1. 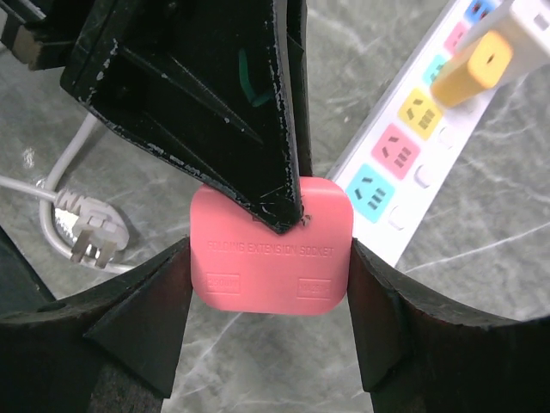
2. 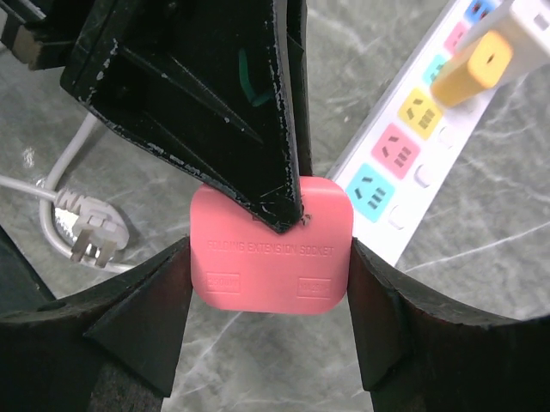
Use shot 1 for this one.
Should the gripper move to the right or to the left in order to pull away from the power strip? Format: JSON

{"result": "left"}

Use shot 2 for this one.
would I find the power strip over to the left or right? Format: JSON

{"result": "right"}

